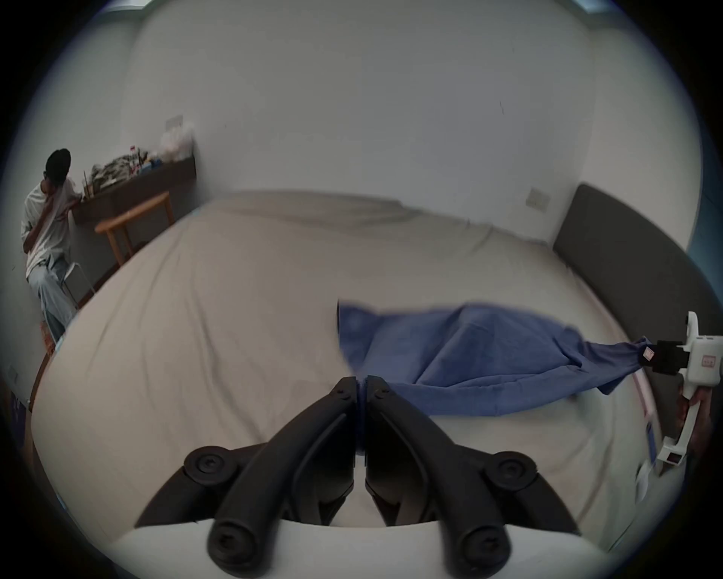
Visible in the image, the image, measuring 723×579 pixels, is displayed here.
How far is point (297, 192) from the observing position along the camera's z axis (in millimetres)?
999

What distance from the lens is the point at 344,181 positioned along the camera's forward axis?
0.948 metres

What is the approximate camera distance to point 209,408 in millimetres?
224

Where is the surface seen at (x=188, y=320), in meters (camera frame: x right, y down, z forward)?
(-0.343, 0.061, 0.332)

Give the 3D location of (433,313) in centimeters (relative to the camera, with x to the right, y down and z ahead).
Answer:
(15.1, 5.0, 43.7)

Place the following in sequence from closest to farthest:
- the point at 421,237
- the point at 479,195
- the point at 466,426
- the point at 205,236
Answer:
the point at 466,426, the point at 205,236, the point at 421,237, the point at 479,195

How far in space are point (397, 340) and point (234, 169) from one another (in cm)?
119.5

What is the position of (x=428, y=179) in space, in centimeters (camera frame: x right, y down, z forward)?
(31.5, -52.7, 90.2)

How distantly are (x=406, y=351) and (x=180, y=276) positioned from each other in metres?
0.569

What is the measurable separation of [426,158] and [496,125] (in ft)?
1.343

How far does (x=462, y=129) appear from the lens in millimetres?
727

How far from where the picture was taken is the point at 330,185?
38.08 inches

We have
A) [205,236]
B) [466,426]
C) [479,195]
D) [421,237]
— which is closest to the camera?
[466,426]

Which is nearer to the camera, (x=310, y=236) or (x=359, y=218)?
(x=310, y=236)

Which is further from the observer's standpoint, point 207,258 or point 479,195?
point 479,195

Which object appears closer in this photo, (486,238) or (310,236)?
(310,236)

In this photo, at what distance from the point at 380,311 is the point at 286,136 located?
3.130 ft

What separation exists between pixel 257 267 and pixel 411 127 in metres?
0.864

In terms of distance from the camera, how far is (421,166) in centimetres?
86.9

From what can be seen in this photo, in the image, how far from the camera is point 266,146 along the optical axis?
0.843 m

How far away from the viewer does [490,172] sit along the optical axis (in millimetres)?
830

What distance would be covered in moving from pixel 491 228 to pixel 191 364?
132.1cm

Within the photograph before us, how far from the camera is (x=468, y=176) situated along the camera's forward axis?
864 millimetres
